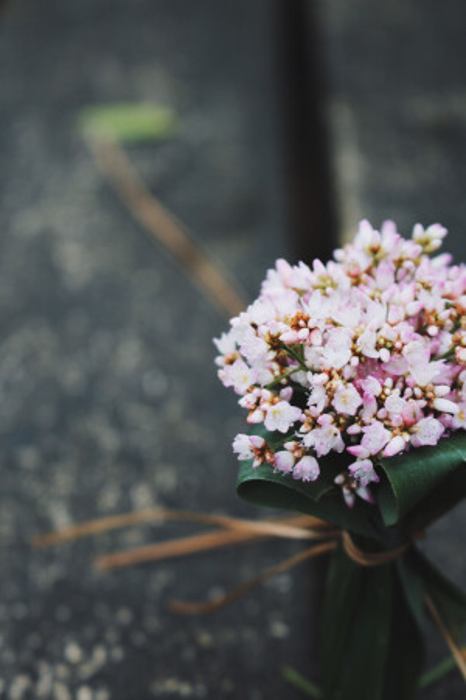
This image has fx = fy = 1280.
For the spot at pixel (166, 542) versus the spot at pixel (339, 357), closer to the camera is the spot at pixel (339, 357).
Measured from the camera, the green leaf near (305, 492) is 26 centimetres away.
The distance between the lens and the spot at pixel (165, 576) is 34 centimetres.
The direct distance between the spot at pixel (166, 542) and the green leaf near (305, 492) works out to 10 centimetres.
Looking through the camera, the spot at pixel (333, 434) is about 25 centimetres away.
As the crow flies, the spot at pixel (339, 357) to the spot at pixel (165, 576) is 11 centimetres.
